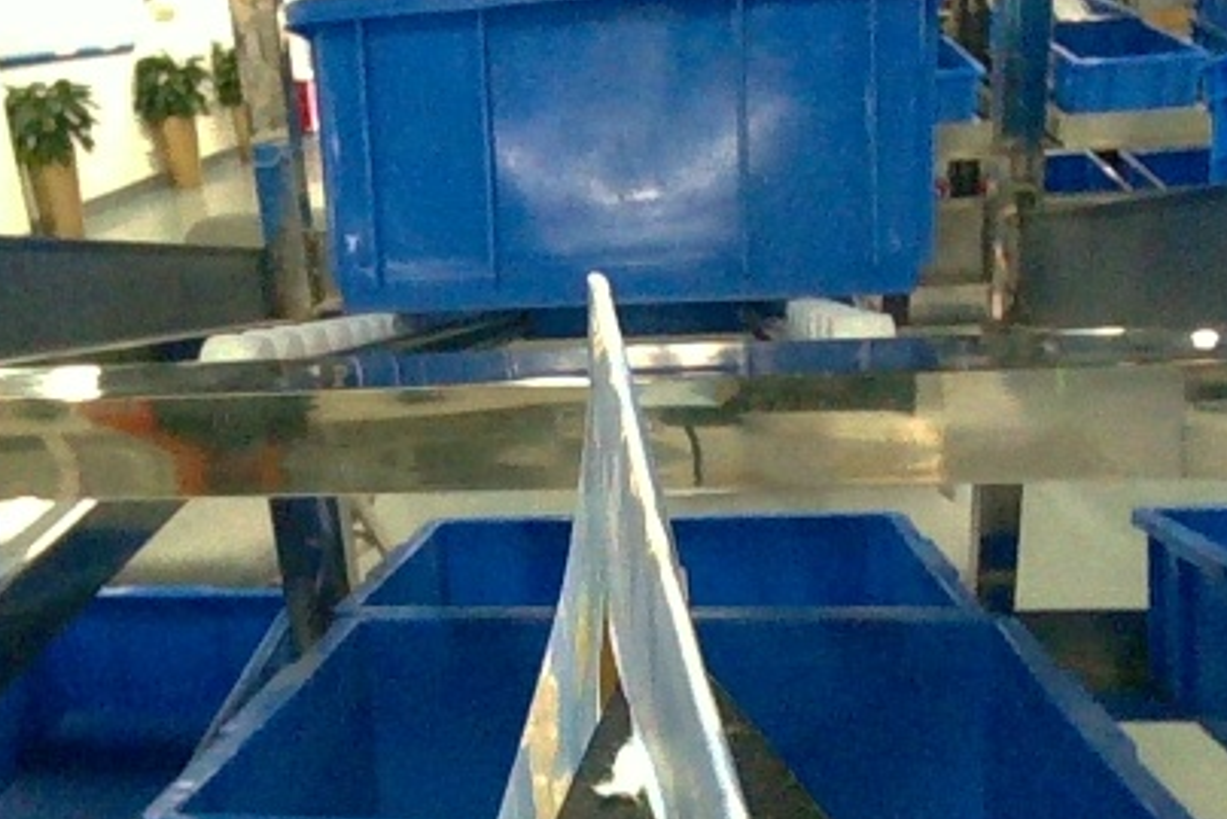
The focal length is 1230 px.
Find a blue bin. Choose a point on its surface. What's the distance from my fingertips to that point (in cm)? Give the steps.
Where the fingertips would meet: at (655, 714), depth: about 10.0 cm
Blue bin: at (698, 129), depth: about 64.2 cm
Ahead = object depth - fingertip depth = 64.2 - 10.0 = 54.2 cm
Right of the fingertips: about 6.9 cm
Down from the fingertips: about -18.4 cm
Total distance = sqrt(ahead^2 + right^2 + down^2) = sqrt(54.2^2 + 6.9^2 + (-18.4)^2) = 57.7 cm
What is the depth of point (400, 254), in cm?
68.0
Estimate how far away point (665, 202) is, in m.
0.653
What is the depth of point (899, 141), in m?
0.635
